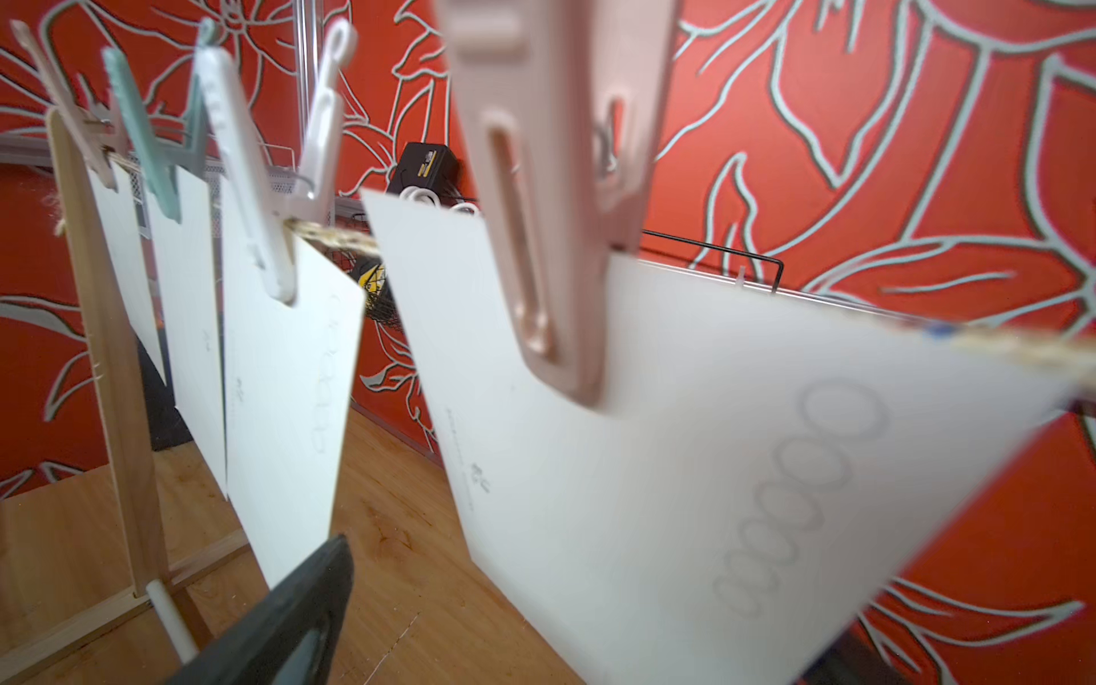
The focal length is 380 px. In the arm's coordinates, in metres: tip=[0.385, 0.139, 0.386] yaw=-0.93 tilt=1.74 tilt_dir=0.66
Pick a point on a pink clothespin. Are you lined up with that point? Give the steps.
Pink clothespin: at (85, 132)
Where the gripper would land if lowered vertically: below the picture
Offset right in the picture ≈ -0.281 m
Offset up in the picture ≈ 0.168 m
Picture right, in the arm's axes = (cos(yaw), sin(yaw)) = (cos(-0.93), sin(-0.93)) = (0.598, -0.802)
Picture up, in the arm's axes = (-sin(yaw), cos(yaw)) = (0.802, 0.598)
Move = offset right × picture right + offset up × picture up = -0.281 × (0.598, -0.802) + 0.168 × (0.802, 0.598) = (-0.033, 0.326) m
Goal = tip + move = (0.385, 0.139) + (-0.033, 0.326) = (0.352, 0.465) m
Length of the move = √((-0.033)² + 0.326²) = 0.328 m
Lined up (within 0.02 m)? 0.328 ≥ 0.02, so no
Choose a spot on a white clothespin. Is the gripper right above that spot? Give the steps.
White clothespin: at (264, 210)
Where the gripper would land if lowered vertically: below the picture
Offset right in the picture ≈ -0.083 m
Offset up in the picture ≈ 0.029 m
Picture right, in the arm's axes = (cos(yaw), sin(yaw)) = (cos(-0.93), sin(-0.93)) = (0.598, -0.802)
Picture up, in the arm's axes = (-sin(yaw), cos(yaw)) = (0.802, 0.598)
Move = offset right × picture right + offset up × picture up = -0.083 × (0.598, -0.802) + 0.029 × (0.802, 0.598) = (-0.026, 0.084) m
Goal = tip + move = (0.385, 0.139) + (-0.026, 0.084) = (0.359, 0.223) m
Length of the move = √((-0.026)² + 0.084²) = 0.088 m
Lined up (within 0.02 m)? 0.088 ≥ 0.02, so no
